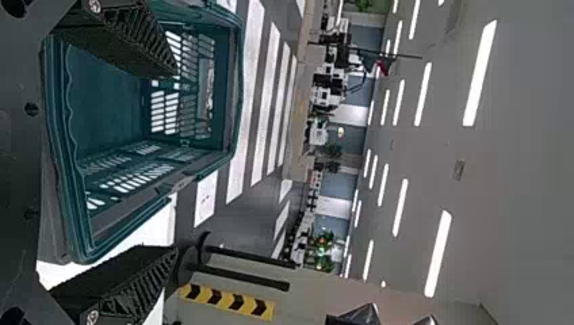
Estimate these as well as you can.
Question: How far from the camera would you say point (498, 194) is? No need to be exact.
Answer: 2.8m

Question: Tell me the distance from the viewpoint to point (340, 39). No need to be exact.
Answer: 8.3m

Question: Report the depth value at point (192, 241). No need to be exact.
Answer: 2.5m

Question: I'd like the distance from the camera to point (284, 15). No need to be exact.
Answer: 4.5m

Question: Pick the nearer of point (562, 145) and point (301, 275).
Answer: point (562, 145)

